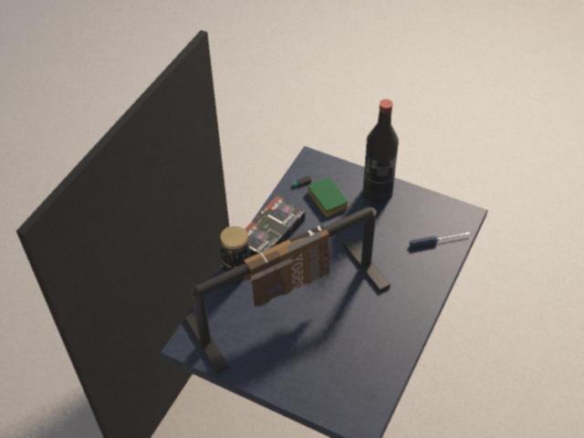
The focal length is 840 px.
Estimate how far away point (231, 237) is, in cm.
187.0
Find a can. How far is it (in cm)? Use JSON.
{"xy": [234, 247], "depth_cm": 185.4}
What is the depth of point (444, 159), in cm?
348.3
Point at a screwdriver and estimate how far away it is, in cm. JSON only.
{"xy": [428, 241], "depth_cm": 198.8}
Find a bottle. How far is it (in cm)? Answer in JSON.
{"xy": [380, 157], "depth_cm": 196.0}
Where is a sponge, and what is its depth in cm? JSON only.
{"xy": [328, 196], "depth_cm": 207.2}
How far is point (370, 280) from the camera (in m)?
1.932
